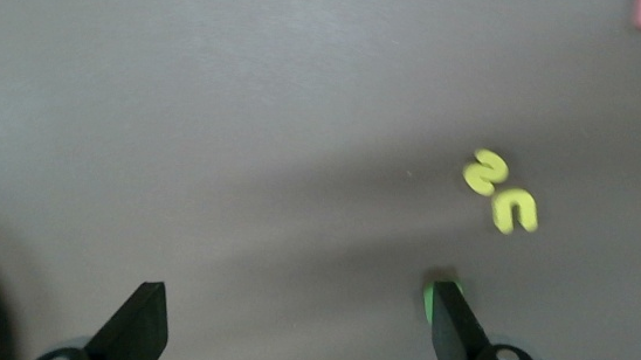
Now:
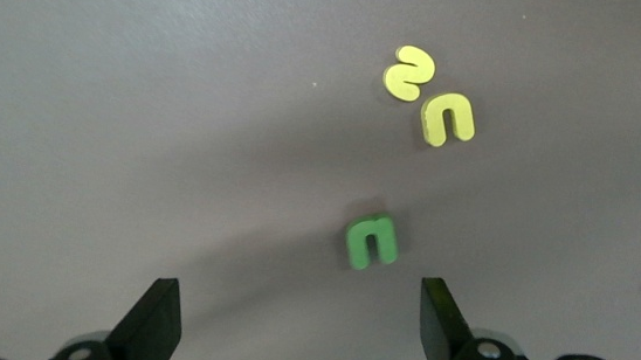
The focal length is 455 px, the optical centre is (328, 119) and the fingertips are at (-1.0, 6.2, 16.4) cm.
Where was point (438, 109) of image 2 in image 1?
[507, 203]
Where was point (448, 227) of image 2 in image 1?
[509, 299]
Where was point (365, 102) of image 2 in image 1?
[448, 190]
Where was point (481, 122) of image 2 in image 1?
[543, 218]
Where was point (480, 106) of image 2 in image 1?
[543, 206]
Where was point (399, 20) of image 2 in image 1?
[481, 128]
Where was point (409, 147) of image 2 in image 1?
[481, 231]
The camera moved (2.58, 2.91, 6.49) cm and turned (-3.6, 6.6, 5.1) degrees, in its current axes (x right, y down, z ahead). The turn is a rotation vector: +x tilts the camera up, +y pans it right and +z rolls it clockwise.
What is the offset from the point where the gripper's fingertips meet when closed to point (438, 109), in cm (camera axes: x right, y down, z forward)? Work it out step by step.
Same point in image 1: (507, 203)
Lens distortion: small
Corrected for the turn = (507, 203) rotated by (3.6, -6.6, -5.1) degrees = (453, 158)
Disparity in y = 158 - 109 = 49 px
Pixels from centre = 158 - 119 = 39 px
Depth = (focal length · move down - pixels from centre · move ahead) / disparity = (455 · 2.91 - 39 · 6.49) / 49 = (1324.05 - 253.11) / 49 = 1070.94 / 49 = 21.9 cm
Right of the camera = (x - centre x) · depth / focal length = (438 - 328) · 21.9 / 455 = 5.3 cm
Down from the camera = (y - centre y) · depth / focal length = (109 - 119) · 21.9 / 455 = -0.5 cm
From the fingertips = (right, down, depth) - fingertips = (5.3, -0.5, 21.9) - (-1.0, 6.2, 16.4) = (6.3, -6.7, 5.5) cm
If I closed now, would that point be between the fingertips? no
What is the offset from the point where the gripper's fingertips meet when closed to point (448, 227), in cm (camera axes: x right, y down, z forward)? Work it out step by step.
Same point in image 1: (509, 299)
Lens distortion: small, but there's too little parallax to triangulate reliably
Estimated depth ≈ 23.1 cm
Right of the camera = (x - centre x) · depth / focal length = (448 - 328) · 23.1 / 455 = 6.1 cm
Down from the camera = (y - centre y) · depth / focal length = (227 - 119) · 23.1 / 455 = 5.5 cm
From the fingertips = (right, down, depth) - fingertips = (6.1, 5.5, 23.1) - (-1.0, 6.2, 16.4) = (7.1, -0.7, 6.7) cm
If I closed now, would that point be between the fingertips? no
